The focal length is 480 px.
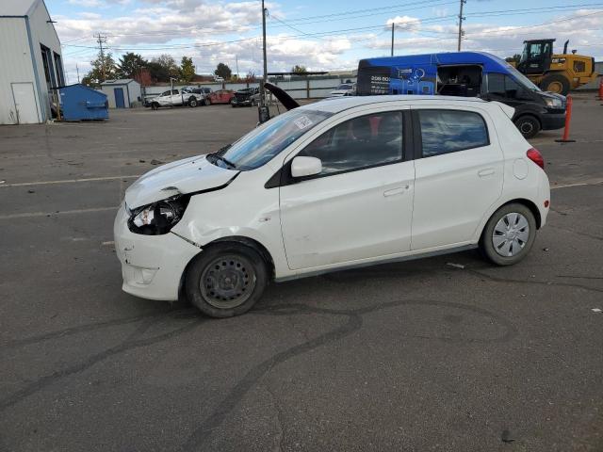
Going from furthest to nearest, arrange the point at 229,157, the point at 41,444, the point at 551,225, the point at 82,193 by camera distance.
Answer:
1. the point at 82,193
2. the point at 551,225
3. the point at 229,157
4. the point at 41,444

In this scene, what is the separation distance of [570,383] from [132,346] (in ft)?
9.52

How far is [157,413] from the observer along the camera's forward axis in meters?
2.75

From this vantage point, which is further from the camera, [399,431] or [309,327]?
[309,327]

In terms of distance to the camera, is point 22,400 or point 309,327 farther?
point 309,327

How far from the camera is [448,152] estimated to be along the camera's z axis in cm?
438

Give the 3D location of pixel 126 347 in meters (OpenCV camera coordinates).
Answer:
(-1.25, 0.87, 3.46)

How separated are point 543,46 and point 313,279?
31713 millimetres

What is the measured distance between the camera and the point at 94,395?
2920 millimetres

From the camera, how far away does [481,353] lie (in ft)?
10.8

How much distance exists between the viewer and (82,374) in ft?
10.3

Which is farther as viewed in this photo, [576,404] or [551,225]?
[551,225]

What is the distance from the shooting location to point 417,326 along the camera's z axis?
370 cm

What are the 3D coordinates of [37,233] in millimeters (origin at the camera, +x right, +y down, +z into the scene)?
(-3436, 92, 6305)

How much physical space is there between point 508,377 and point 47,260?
4.68 metres

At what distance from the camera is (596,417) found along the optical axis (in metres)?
2.65

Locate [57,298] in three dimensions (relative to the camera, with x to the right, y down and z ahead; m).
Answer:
(-2.17, 0.65, 4.30)

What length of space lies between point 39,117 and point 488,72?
24.4 metres

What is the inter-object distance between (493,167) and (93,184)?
782 centimetres

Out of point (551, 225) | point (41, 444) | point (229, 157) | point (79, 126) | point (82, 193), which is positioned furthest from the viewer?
point (79, 126)

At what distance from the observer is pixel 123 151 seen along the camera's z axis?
15086mm

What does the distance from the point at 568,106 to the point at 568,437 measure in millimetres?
14420

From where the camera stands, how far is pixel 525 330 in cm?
361
